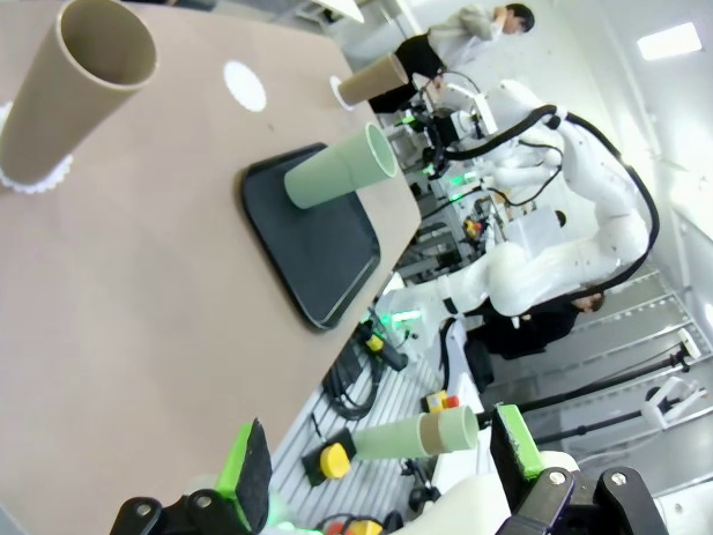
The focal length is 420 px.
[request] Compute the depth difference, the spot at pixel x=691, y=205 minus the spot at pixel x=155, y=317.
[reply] ~2.82 meters
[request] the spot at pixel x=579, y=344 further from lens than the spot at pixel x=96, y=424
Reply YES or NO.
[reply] YES
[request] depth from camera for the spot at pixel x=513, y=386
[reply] ~4.07 meters
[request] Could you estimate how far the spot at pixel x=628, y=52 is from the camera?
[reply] ~3.32 meters
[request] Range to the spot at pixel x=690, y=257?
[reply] ~3.47 meters
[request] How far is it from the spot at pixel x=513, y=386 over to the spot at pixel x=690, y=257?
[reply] ~2.41 meters
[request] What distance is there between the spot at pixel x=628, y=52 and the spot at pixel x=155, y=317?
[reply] ~4.80 meters
